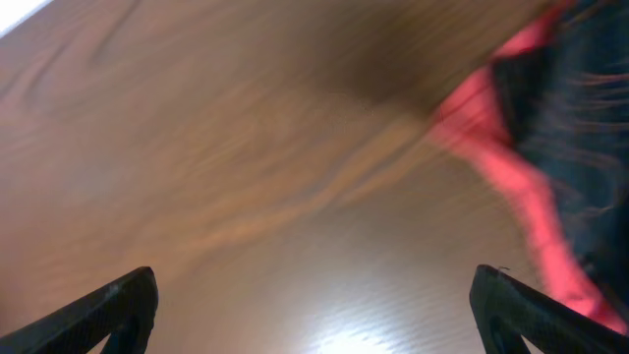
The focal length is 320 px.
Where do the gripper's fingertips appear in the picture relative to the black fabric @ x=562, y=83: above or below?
In the picture, the gripper's fingertips are below the black fabric @ x=562, y=83.
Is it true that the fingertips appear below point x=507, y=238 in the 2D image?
Yes.
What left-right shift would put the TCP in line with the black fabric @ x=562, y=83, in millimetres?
About 174 mm to the right, I think.
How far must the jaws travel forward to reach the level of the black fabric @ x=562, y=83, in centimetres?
15.6 cm from the fingertips.
